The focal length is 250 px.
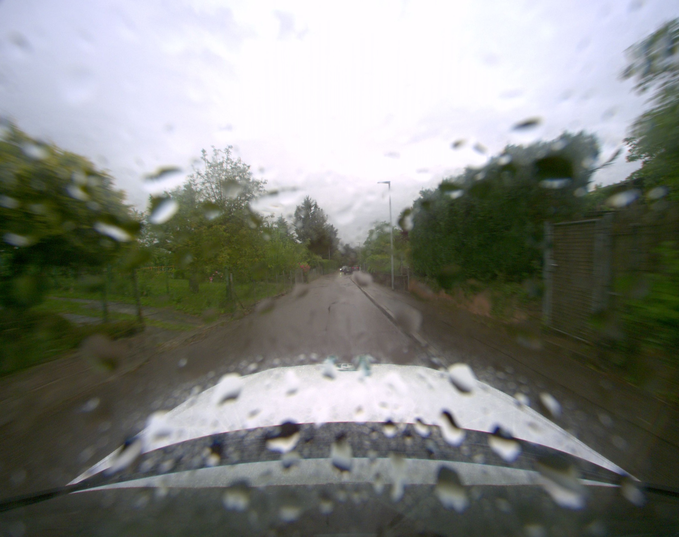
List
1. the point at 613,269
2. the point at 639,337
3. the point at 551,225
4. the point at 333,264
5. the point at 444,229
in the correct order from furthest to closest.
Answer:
1. the point at 333,264
2. the point at 444,229
3. the point at 551,225
4. the point at 613,269
5. the point at 639,337

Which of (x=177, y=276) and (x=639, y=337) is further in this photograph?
(x=177, y=276)

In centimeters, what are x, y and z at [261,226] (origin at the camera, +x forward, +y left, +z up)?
(1104, 358, 172)

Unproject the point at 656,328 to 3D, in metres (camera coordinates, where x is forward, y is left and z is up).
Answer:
(2.60, -3.19, -0.62)

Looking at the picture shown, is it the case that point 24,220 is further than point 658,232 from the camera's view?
No

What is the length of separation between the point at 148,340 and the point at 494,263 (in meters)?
6.54

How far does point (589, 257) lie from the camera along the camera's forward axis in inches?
138

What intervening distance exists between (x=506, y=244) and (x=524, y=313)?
124 centimetres

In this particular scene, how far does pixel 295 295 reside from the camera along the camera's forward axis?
14615 mm

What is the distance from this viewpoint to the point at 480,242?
5.41 m

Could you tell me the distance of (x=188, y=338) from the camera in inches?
218

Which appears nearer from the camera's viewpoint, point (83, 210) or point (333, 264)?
point (83, 210)

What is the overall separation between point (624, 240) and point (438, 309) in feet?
16.3

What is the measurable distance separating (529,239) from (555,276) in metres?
0.69

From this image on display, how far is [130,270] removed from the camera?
13.7 ft

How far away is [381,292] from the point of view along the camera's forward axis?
45.8ft

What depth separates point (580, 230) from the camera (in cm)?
363

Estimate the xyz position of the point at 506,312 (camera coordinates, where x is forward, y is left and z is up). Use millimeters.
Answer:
(4942, -3160, -878)

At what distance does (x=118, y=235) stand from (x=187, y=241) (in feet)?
18.4

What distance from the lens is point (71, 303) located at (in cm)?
686

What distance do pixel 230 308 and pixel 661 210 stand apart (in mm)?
8838

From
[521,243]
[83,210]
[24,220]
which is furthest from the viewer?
[521,243]

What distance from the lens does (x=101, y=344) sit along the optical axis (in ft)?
12.2
